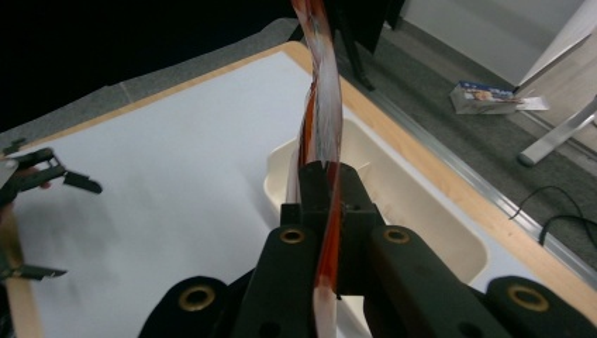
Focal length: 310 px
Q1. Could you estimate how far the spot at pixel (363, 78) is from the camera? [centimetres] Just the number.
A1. 152.1

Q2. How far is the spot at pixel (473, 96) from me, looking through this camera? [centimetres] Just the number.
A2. 141.2

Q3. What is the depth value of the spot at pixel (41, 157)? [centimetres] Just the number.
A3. 34.5

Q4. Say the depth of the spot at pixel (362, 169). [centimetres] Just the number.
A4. 39.6

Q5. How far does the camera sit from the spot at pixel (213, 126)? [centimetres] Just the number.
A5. 50.1

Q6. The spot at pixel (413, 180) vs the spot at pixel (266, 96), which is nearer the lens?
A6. spot at pixel (413, 180)

